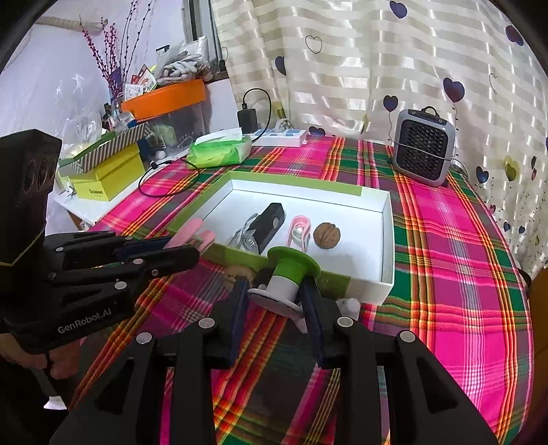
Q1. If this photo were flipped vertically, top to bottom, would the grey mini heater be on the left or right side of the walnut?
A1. Right.

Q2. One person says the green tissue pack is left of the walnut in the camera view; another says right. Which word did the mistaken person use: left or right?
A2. Right.

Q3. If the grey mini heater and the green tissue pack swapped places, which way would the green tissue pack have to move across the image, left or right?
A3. Right.

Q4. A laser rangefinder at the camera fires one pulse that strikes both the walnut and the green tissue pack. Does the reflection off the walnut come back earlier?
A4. Yes.

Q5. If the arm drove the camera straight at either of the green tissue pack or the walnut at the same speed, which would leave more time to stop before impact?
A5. The green tissue pack.

